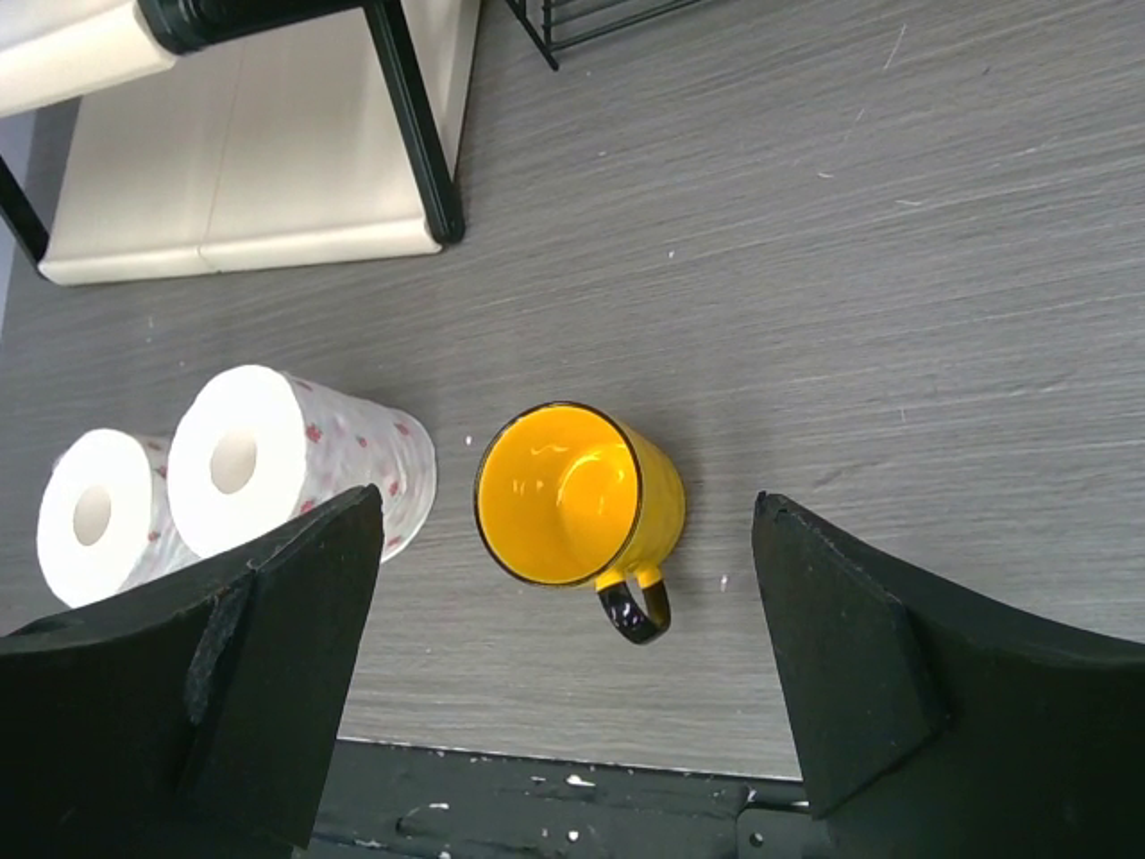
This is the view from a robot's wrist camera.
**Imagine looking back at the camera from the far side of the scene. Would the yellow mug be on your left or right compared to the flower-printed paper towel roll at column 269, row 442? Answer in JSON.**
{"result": "left"}

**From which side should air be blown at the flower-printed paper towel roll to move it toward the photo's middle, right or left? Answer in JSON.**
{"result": "left"}

